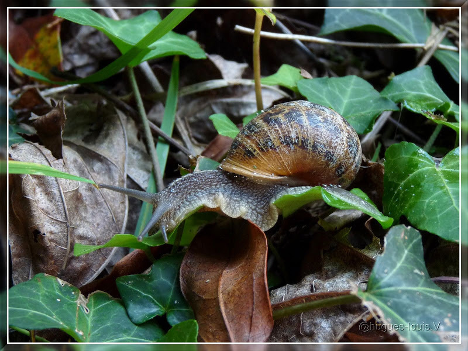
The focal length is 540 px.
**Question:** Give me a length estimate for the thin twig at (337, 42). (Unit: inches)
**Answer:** 2.7 in

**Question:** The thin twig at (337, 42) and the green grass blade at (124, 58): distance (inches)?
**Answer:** 2.6 in

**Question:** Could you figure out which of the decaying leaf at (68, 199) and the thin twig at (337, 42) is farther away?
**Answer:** The thin twig

